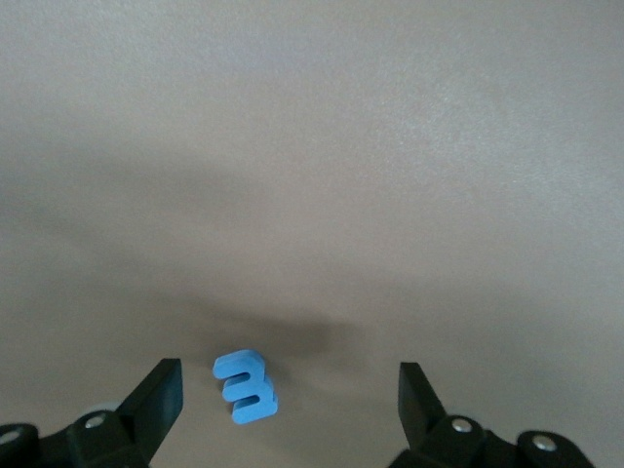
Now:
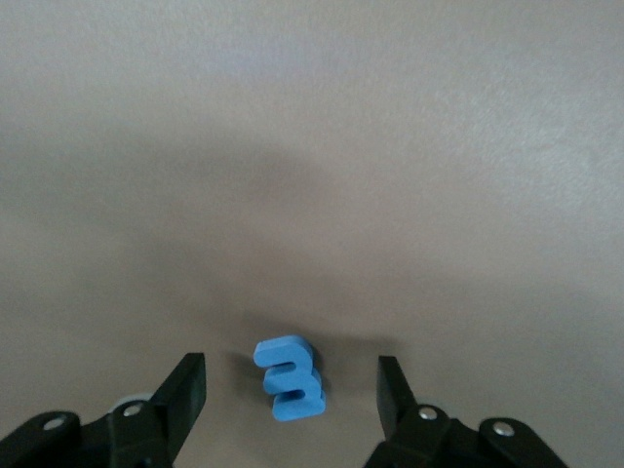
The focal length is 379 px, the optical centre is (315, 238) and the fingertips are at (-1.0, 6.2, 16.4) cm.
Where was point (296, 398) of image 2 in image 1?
[252, 402]
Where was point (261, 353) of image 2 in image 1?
[220, 367]
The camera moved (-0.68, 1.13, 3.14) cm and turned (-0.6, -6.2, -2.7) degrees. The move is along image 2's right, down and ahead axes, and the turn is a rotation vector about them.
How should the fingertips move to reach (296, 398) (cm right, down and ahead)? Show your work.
In image 1: (252, 402)
Lens distortion: small, but the shift is too small to rely on once the turn is undone
Estimated depth ≈ 16.3 cm
Right of the camera = (x - centre x) × depth / focal length = (296 - 315) × 16.3 / 379 = -0.8 cm
Down from the camera = (y - centre y) × depth / focal length = (398 - 238) × 16.3 / 379 = 6.9 cm
From the fingertips = (right, down, depth) - fingertips = (-0.8, 6.9, 16.3) - (-1.0, 6.2, 16.4) = (0.2, 0.7, -0.1) cm
Would closing now pinch that exact spot? yes
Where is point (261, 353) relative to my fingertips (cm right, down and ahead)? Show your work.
In image 1: (220, 367)
Lens distortion: small
Without the rotation = (220, 367) rotated by (0.6, 6.2, 2.7) degrees = (257, 356)
Parallax in x = 257 - 261 = -4 px, too small to triangulate
Estimated depth ≈ 15.8 cm
Right of the camera = (x - centre x) × depth / focal length = (261 - 315) × 15.8 / 379 = -2.3 cm
Down from the camera = (y - centre y) × depth / focal length = (353 - 238) × 15.8 / 379 = 4.8 cm
From the fingertips = (right, down, depth) - fingertips = (-2.3, 4.8, 15.8) - (-1.0, 6.2, 16.4) = (-1.3, -1.4, -0.6) cm
Would closing now pinch that exact spot? maybe
